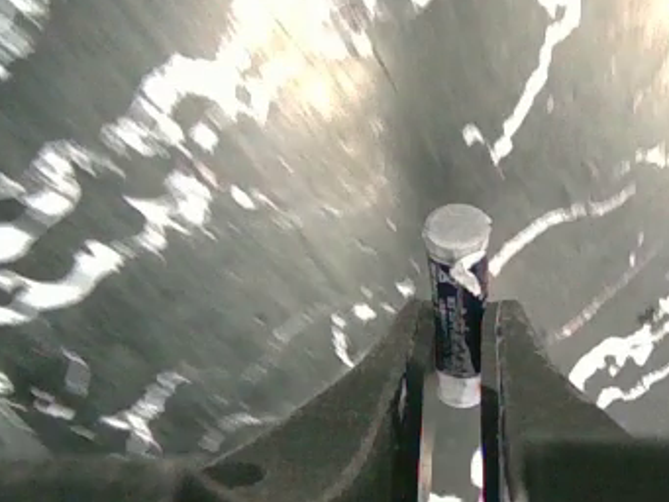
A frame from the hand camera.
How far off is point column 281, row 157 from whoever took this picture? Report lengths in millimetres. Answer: Around 223 mm
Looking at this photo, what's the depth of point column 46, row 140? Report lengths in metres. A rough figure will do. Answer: Around 0.23 m
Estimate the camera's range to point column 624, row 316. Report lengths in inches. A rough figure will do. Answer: Around 9 in
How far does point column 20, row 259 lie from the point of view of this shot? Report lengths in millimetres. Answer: Around 246 mm
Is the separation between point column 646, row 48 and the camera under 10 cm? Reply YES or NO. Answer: NO
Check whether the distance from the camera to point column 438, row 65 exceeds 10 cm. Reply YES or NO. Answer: YES
